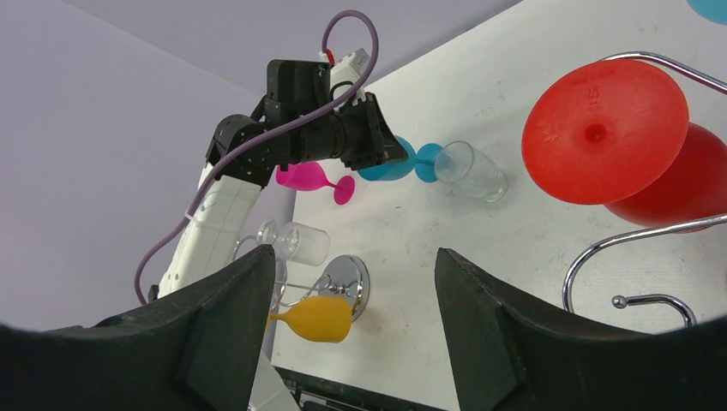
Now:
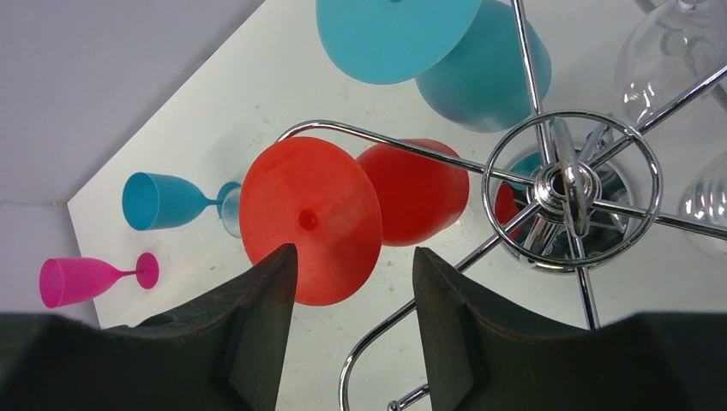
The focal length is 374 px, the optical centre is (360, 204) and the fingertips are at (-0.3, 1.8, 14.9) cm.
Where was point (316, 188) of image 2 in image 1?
[618, 106]
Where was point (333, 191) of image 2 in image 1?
[637, 109]
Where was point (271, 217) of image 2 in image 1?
[560, 125]
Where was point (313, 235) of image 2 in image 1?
[595, 147]
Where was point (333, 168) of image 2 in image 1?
[648, 89]
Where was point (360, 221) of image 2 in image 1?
[657, 138]
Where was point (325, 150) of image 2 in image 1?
[646, 73]
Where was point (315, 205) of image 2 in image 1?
[609, 121]
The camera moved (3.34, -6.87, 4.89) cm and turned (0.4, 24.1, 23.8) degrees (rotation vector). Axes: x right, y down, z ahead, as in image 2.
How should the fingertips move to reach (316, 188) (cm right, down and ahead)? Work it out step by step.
Same point in image 1: (618, 106)
Lens distortion: small
With the camera's turn undone = (618, 106) rotated by (-0.4, -24.1, -23.8) degrees = (384, 70)
Disparity in y = 70 - 188 = -118 px
Pixels from centre = 70 - 204 = -134 px
Depth = (focal length · move down - pixels from centre · move ahead) / disparity = (374 · (-6.87) - (-134) · 4.89) / (-118) = (-2569.38 - (-655.26)) / (-118) = -1914.12 / (-118) = 16.2 cm
Right of the camera = (x - centre x) · depth / focal length = (316 - 360) · 16.2 / 374 = -1.9 cm
Down from the camera = (y - centre y) · depth / focal length = (188 - 204) · 16.2 / 374 = -0.7 cm
From the fingertips = (right, down, depth) - fingertips = (-1.9, -0.7, 16.2) - (-0.3, 1.8, 14.9) = (-1.6, -2.5, 1.3) cm
Between the fingers? no
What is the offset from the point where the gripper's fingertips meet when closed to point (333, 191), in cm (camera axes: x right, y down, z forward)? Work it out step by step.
Same point in image 1: (637, 109)
Lens distortion: small
With the camera's turn undone = (637, 109) rotated by (-0.4, -24.1, -23.8) degrees = (398, 69)
Disparity in y = 69 - 191 = -122 px
Pixels from centre = 69 - 204 = -135 px
Depth = (focal length · move down - pixels from centre · move ahead) / disparity = (374 · (-6.87) - (-135) · 4.89) / (-122) = (-2569.38 - (-660.15)) / (-122) = -1909.23 / (-122) = 15.6 cm
Right of the camera = (x - centre x) · depth / focal length = (333 - 360) · 15.6 / 374 = -1.1 cm
Down from the camera = (y - centre y) · depth / focal length = (191 - 204) · 15.6 / 374 = -0.5 cm
From the fingertips = (right, down, depth) - fingertips = (-1.1, -0.5, 15.6) - (-0.3, 1.8, 14.9) = (-0.8, -2.3, 0.7) cm
Between the fingers? no
